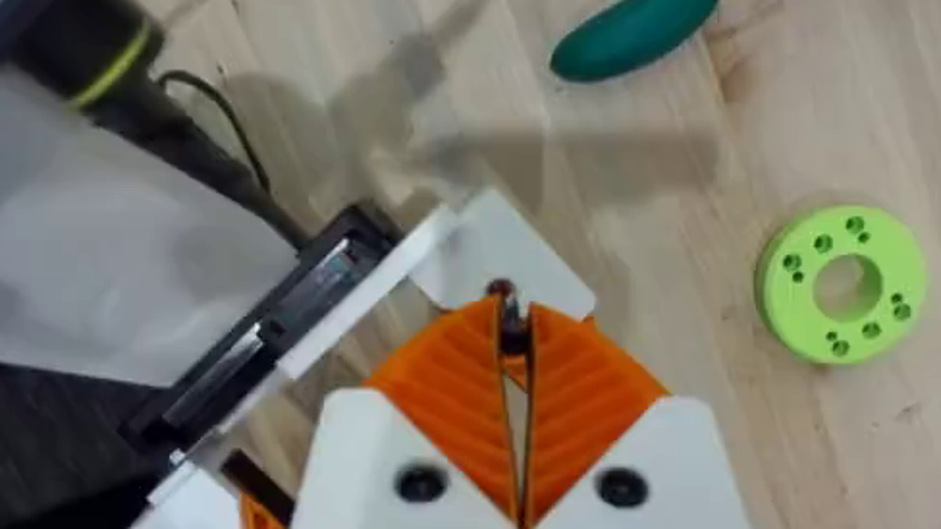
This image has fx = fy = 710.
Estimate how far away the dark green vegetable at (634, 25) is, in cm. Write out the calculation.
Real size ≈ 3.4 cm
Opposite edges: (621, 1), (655, 61)
Size in pixels = √((655 - 621)² + (61 - 1)²) = 69 px
Distance = focal length × real size / size in pixels = 710 × 3.4 / 69 = 35.0 cm
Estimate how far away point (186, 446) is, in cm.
22.9
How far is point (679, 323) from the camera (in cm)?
41.0
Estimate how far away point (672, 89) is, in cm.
38.2
